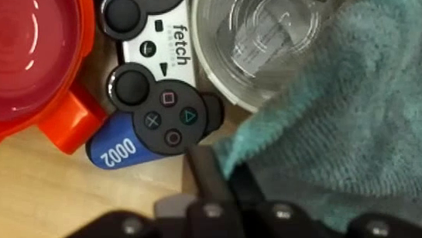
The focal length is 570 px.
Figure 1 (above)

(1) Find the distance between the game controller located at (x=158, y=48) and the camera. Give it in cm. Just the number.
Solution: 34.8
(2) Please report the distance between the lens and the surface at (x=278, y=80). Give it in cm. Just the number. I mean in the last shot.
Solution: 35.4
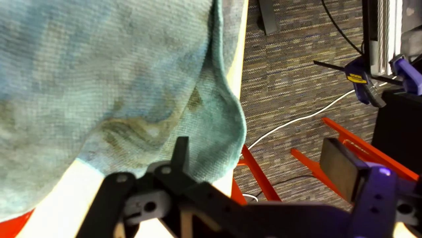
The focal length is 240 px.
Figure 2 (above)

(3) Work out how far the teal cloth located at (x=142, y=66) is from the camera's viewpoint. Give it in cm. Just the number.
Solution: 12.5
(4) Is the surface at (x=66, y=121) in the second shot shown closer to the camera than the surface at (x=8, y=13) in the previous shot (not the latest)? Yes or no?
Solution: Yes
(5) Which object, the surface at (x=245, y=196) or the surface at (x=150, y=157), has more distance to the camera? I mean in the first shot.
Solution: surface at (x=150, y=157)
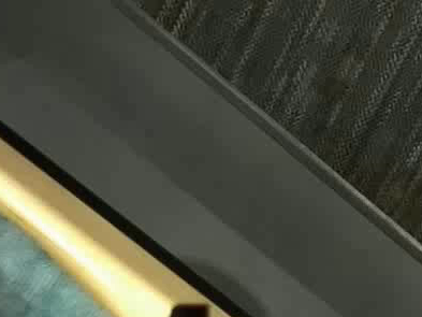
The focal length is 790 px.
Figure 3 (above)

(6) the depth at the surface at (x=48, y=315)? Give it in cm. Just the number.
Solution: 31.9
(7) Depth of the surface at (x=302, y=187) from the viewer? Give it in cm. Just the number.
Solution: 133.5
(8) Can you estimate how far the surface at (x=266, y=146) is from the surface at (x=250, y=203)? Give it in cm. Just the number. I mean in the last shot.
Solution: 10.1
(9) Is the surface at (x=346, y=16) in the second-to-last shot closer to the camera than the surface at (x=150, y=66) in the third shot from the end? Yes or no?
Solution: No
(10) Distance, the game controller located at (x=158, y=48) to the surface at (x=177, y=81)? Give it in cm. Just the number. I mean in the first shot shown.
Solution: 2.3
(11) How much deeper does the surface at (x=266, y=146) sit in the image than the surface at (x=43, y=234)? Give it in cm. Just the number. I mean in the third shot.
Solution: 100.1
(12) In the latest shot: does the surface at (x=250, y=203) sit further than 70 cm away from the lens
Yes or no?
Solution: Yes
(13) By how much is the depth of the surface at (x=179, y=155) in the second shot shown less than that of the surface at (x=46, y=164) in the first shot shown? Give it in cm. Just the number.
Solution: 27.1
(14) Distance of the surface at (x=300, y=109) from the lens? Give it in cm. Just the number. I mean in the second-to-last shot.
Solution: 150.2
